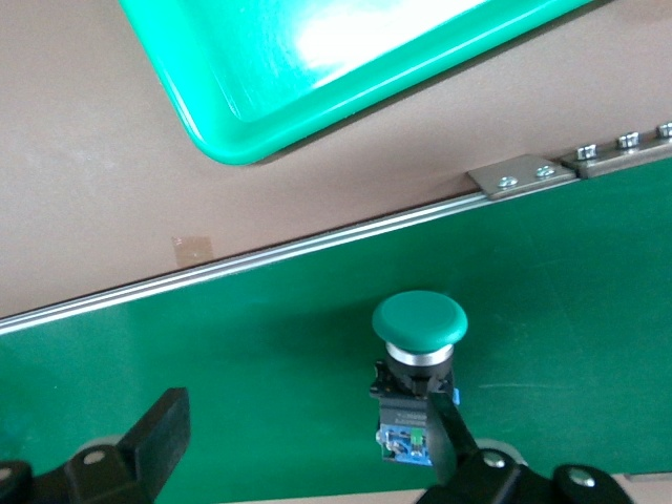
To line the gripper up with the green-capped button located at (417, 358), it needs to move 4.2 cm right.
